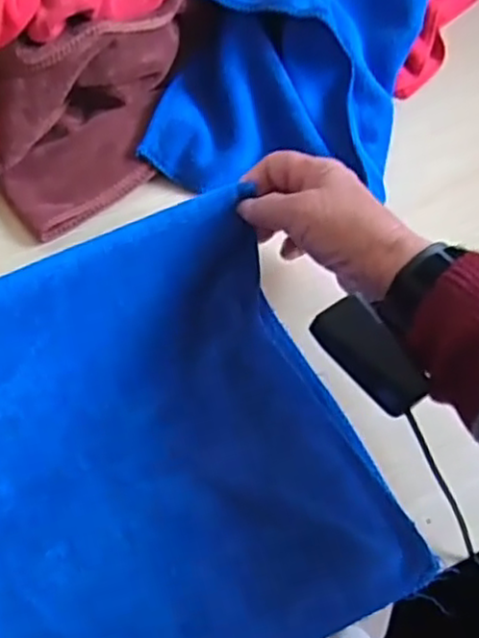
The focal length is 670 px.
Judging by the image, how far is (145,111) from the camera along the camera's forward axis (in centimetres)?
57.8

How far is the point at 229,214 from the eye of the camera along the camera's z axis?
46.2 centimetres

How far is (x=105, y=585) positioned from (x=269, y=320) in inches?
8.64

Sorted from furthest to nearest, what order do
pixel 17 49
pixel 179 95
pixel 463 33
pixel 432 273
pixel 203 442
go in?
pixel 463 33, pixel 179 95, pixel 17 49, pixel 203 442, pixel 432 273

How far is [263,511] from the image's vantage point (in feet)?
1.313

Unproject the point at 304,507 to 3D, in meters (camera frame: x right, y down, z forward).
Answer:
(0.039, 0.117, 0.402)

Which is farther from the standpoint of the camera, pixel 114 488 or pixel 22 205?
pixel 22 205

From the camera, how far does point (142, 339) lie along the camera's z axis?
1.445 feet

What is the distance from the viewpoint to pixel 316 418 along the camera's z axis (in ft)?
1.452

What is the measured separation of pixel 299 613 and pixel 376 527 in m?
0.071

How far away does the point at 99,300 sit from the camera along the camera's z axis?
1.378ft

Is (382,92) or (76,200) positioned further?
(382,92)

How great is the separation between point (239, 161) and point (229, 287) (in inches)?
5.28

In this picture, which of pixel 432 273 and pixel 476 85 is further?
pixel 476 85

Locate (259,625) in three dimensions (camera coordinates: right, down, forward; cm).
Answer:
(1.2, 17.8, 36.5)

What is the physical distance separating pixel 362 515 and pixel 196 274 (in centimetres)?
18.8

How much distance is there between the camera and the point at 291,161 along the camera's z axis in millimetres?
458

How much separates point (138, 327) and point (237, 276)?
78 mm

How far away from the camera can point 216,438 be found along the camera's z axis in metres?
0.429

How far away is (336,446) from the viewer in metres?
0.432

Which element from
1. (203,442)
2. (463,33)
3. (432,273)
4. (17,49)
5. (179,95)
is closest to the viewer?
(432,273)

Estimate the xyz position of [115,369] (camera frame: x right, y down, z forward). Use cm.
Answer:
(-8.2, 3.4, 43.1)

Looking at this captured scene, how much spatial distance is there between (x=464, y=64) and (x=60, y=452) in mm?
485
